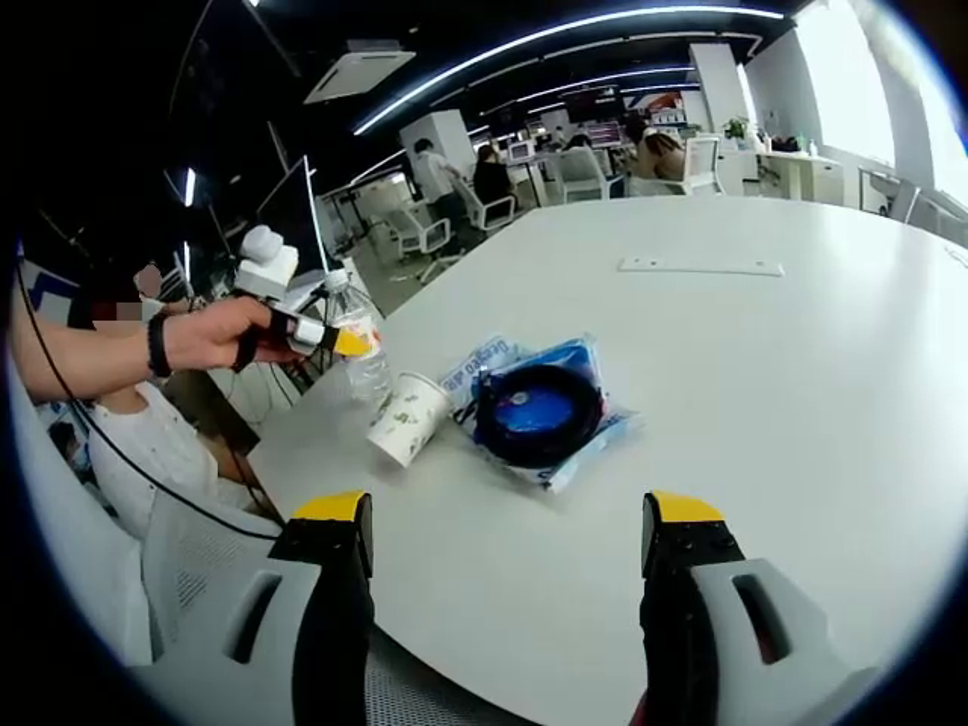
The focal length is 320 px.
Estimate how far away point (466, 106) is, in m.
4.342
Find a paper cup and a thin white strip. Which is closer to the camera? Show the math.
Paper cup: pixel (418, 404), depth ~ 29.1 cm
Thin white strip: pixel (412, 94), depth ~ 364.9 cm
Compare the depths: 29.1 < 364.9
Closer: paper cup
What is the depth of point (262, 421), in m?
1.450
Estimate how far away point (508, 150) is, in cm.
315.1
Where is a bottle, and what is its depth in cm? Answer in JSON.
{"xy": [351, 310], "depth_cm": 35.3}
